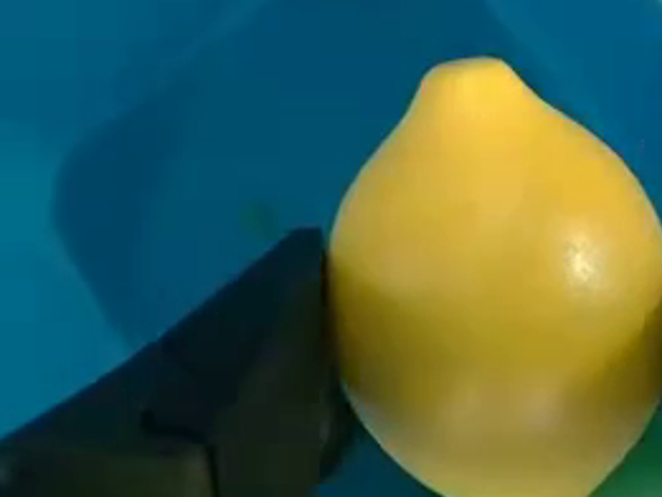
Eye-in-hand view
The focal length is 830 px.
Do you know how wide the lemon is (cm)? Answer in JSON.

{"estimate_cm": 4.3}

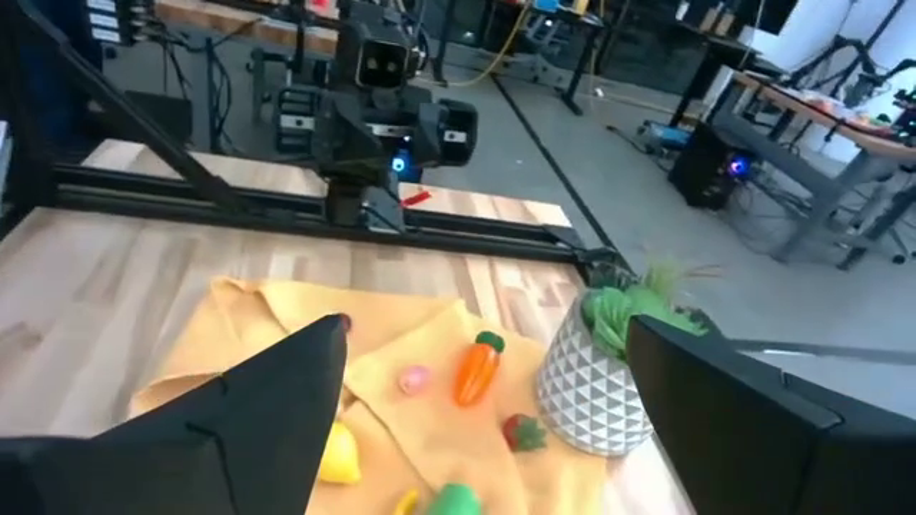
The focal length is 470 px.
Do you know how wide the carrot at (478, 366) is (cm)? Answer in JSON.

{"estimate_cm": 3.5}

